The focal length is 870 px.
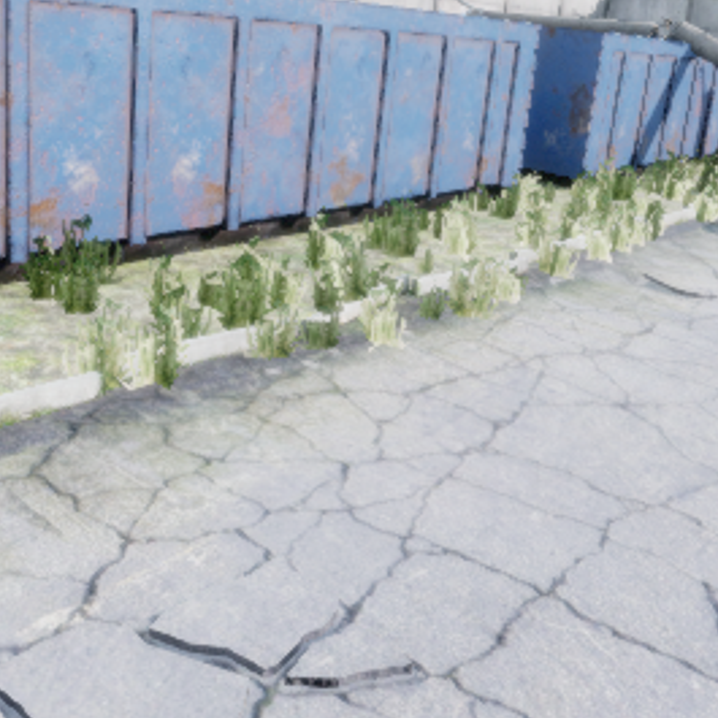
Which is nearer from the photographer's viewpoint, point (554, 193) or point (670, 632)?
point (670, 632)

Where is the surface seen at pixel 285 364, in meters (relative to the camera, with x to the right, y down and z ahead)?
(-0.45, 0.00, 5.63)

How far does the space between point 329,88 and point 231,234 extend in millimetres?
1699

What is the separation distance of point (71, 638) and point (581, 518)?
228cm

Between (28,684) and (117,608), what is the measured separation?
1.50 feet

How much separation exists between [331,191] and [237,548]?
17.8 ft

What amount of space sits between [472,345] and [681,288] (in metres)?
2.78

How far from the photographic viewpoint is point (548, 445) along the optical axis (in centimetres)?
489

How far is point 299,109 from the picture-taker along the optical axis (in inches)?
312

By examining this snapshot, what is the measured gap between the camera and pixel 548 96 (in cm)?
1226

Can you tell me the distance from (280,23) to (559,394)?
4.19 metres

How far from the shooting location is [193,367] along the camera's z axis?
5.47 meters

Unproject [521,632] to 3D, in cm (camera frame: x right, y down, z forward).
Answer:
(63, 101, 346)

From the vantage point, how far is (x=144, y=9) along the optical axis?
6354 mm

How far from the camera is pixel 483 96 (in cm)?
1006

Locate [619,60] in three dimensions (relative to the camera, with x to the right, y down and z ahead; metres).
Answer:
(3.89, -4.45, 12.16)

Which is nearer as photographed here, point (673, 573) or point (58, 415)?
point (673, 573)

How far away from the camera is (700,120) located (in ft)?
50.0

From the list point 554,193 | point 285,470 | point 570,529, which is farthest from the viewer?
point 554,193

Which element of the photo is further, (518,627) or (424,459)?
(424,459)

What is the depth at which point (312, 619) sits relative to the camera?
339 cm

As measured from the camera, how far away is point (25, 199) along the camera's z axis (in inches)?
245

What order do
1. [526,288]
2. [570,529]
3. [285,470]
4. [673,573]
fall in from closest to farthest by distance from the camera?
[673,573] < [570,529] < [285,470] < [526,288]
